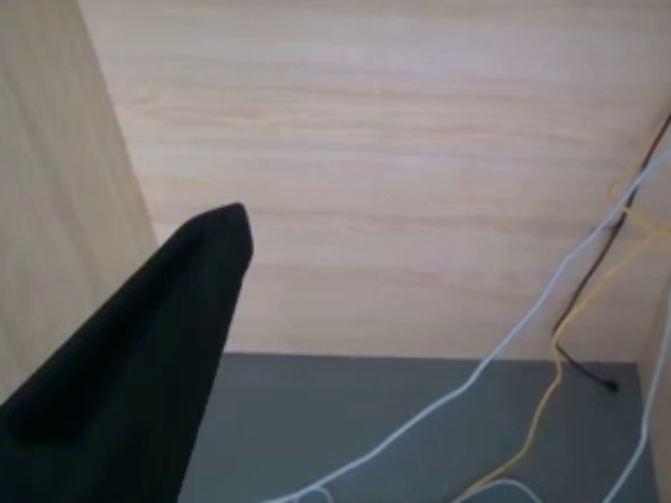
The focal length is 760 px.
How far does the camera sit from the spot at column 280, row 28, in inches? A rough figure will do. 33 inches
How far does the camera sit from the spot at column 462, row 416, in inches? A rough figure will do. 44 inches
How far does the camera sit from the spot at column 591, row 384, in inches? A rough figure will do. 45 inches
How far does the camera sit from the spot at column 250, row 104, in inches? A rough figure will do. 36 inches
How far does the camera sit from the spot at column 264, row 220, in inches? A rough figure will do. 41 inches
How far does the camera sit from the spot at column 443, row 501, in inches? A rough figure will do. 41 inches
